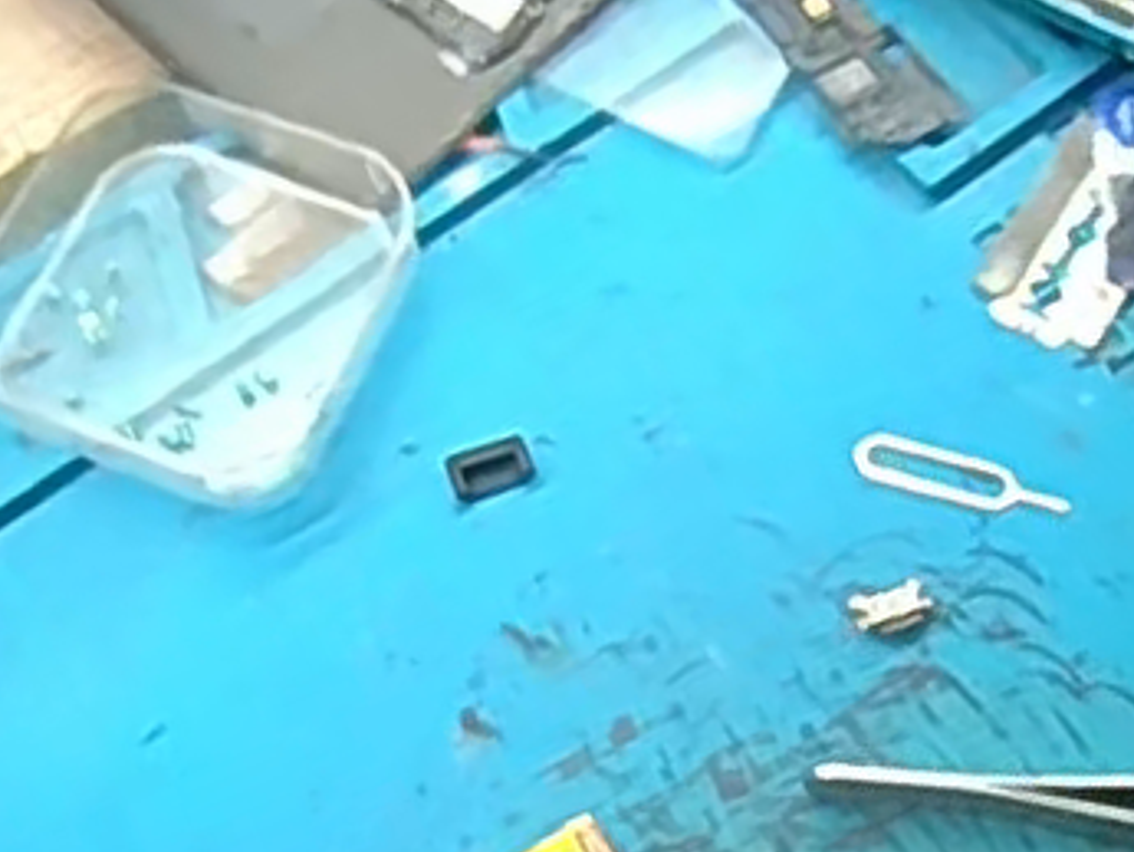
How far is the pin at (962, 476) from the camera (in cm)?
30.5
